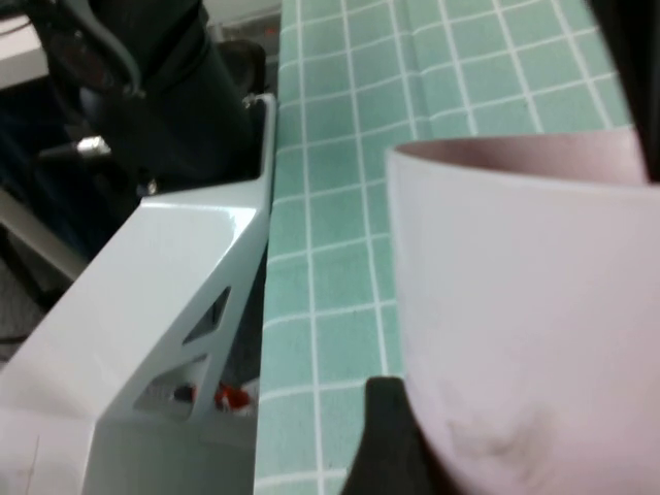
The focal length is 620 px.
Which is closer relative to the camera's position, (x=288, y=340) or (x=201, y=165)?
(x=288, y=340)

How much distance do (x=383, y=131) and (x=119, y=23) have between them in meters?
0.188

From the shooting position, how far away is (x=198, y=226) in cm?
43.7

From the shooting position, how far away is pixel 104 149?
1.470ft

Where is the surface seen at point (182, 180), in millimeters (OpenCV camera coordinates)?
(-100, -53, 443)

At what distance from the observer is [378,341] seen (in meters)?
0.348

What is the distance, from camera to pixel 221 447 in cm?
59.8

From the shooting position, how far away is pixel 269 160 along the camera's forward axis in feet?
1.455

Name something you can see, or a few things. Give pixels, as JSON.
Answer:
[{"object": "cup", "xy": [526, 340]}]

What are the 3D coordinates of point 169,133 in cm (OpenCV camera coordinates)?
(-9.7, -7.8, 39.9)

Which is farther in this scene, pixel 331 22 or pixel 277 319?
pixel 331 22

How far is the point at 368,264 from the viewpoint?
1.238 ft

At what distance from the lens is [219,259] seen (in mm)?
429

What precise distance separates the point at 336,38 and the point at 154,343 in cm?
27.8

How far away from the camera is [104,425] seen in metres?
0.476

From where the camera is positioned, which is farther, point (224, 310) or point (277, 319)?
point (224, 310)

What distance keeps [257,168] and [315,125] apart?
0.055 m

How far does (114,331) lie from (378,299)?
0.209 metres
